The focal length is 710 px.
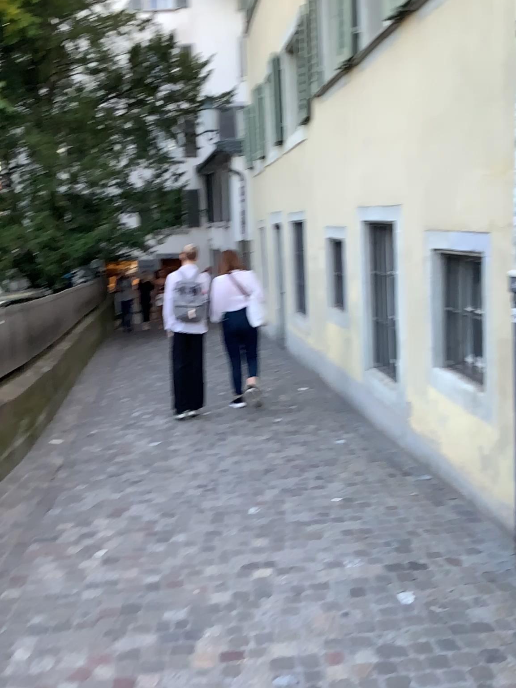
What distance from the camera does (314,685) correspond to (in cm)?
259

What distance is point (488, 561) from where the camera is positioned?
349 centimetres

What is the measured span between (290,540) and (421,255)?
81.7 inches

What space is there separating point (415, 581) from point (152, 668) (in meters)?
1.25

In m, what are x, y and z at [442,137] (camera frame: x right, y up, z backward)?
(1.12, 1.25, -4.29)

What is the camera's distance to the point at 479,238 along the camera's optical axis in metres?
3.88

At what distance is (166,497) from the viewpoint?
478cm

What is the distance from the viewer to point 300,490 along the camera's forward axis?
186 inches

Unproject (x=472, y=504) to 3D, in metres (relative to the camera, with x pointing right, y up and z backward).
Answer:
(1.25, -0.93, -4.23)

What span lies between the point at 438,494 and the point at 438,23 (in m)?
2.86

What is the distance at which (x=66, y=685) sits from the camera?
2718 millimetres

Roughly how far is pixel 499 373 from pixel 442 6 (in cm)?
219

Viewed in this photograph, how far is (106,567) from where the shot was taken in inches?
147

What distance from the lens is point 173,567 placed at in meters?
3.68

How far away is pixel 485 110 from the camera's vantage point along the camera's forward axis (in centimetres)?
365

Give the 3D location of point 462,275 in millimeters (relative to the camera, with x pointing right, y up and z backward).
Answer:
(1242, 417, -4348)

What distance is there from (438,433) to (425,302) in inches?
34.4
